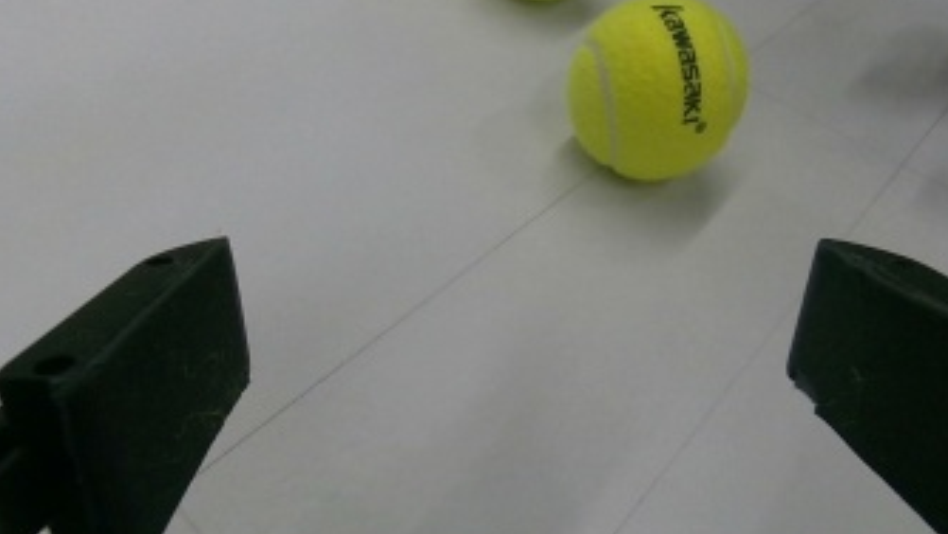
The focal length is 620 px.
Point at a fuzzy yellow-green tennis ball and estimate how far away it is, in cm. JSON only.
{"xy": [657, 78], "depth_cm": 20.4}
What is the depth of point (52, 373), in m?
0.064
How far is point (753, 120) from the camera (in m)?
0.287
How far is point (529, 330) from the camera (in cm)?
20.2
